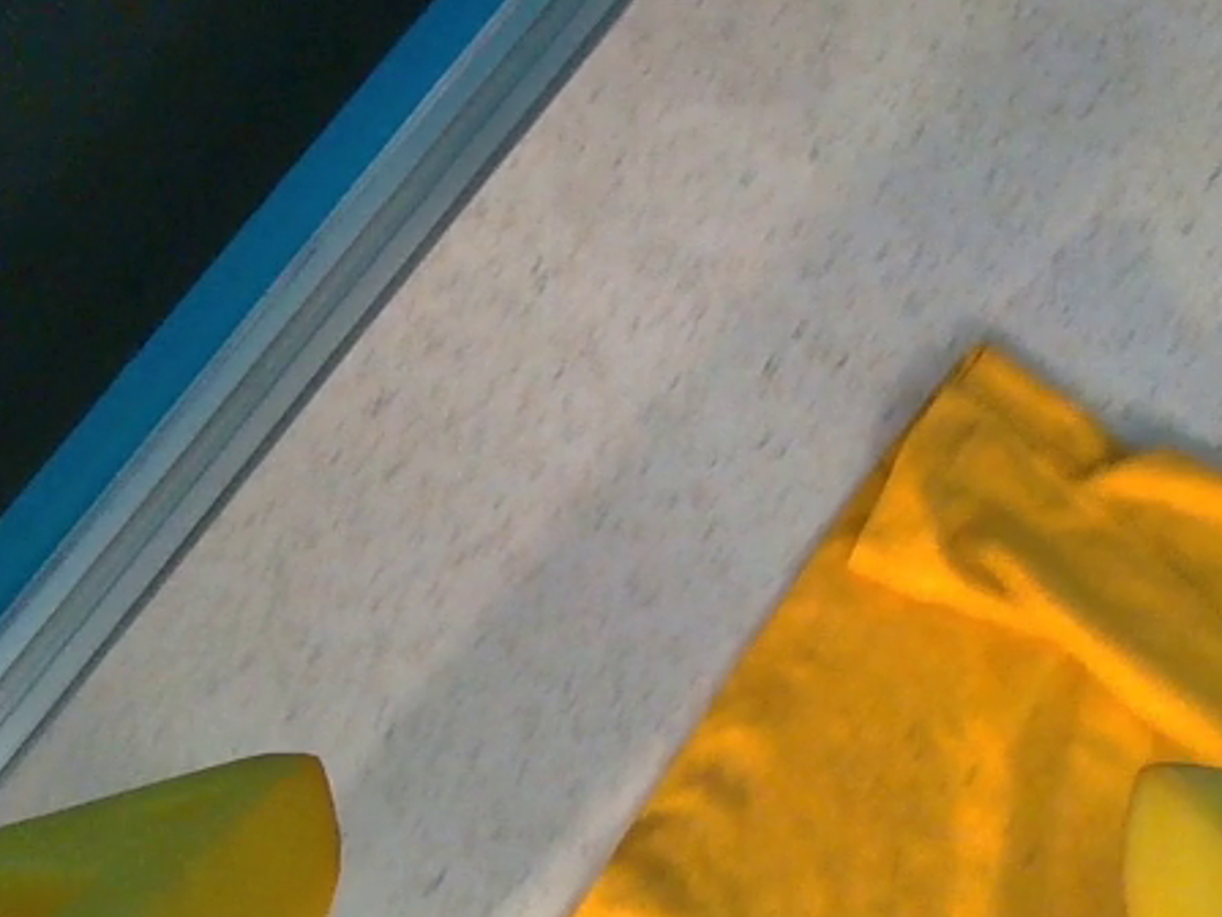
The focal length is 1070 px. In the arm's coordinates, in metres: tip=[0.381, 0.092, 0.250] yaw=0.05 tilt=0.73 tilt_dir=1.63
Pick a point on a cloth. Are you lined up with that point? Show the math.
Cloth: at (866, 885)
Going straight down, the gripper lands at: (736, 742)
Gap right in the image ≈ 0.039 m
Gap up in the image ≈ -0.040 m
Image right, in the arm's axes = (cos(yaw), sin(yaw)) = (cos(0.05), sin(0.05)) = (0.999, 0.050)
Image up, in the arm's axes = (-sin(yaw), cos(yaw)) = (-0.050, 0.999)
Move = gap right · image right + gap up · image up = 0.039 · (0.999, 0.050) + (-0.040) · (-0.050, 0.999) = (0.041, -0.038) m
New position = tip + move = (0.381, 0.092) + (0.041, -0.038) = (0.422, 0.054) m
Length of the move = √(0.041² + (-0.038)²) = 0.056 m
Lined up (within 0.02 m)? 0.056 ≥ 0.02, so no
